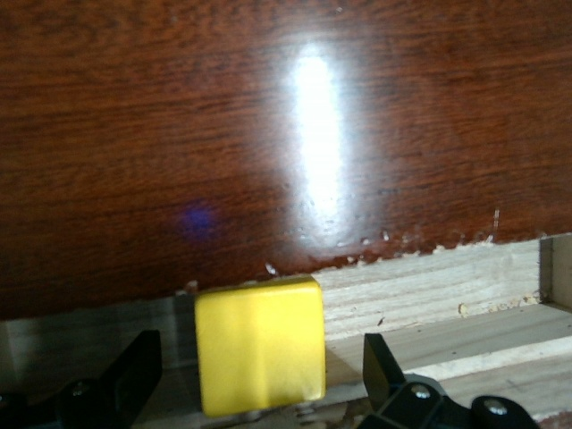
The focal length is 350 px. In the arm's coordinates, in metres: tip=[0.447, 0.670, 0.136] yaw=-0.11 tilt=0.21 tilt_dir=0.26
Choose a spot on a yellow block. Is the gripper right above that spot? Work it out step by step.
Yellow block: at (259, 344)
Going straight down, the gripper lands at: (265, 341)
Gap right in the image ~ -0.006 m
Gap up in the image ~ 0.010 m
Image right, in the arm's axes = (cos(yaw), sin(yaw)) = (cos(-0.11), sin(-0.11)) = (0.994, -0.110)
Image up, in the arm's axes = (-sin(yaw), cos(yaw)) = (0.110, 0.994)
Move = gap right * image right + gap up * image up = -0.006 * (0.994, -0.110) + 0.010 * (0.110, 0.994) = (-0.005, 0.011) m
New position = tip + move = (0.447, 0.670) + (-0.005, 0.011) = (0.442, 0.681) m
Length of the move = sqrt((-0.005)**2 + 0.011**2) = 0.012 m
Lined up (within 0.02 m)? 0.012 < 0.02, so yes
